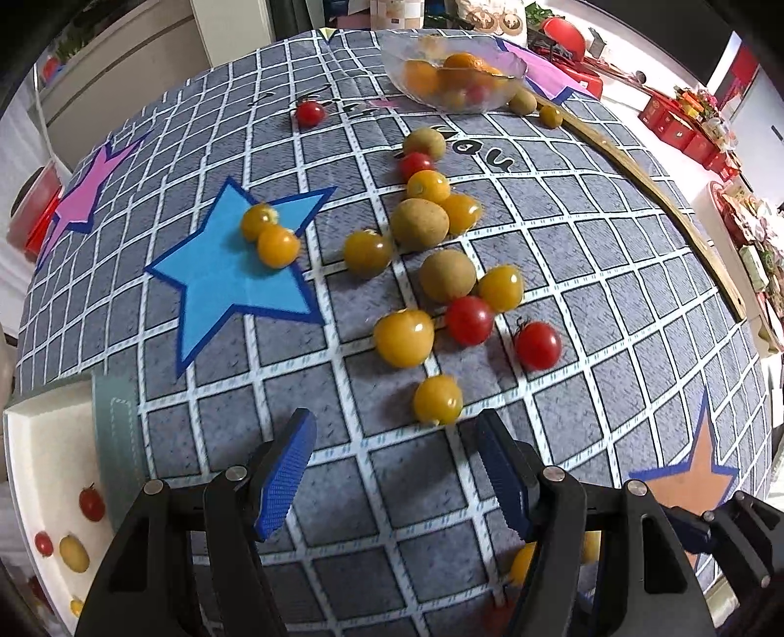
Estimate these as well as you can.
If someone said the dark red fruit located at 469,317 is to the right of the small yellow fruit located at 279,244 in this photo, would they be right?
yes

Which of the dark red fruit located at 469,317 or the small yellow fruit located at 279,244 does not have the other one to its left, from the camera's view?
the small yellow fruit

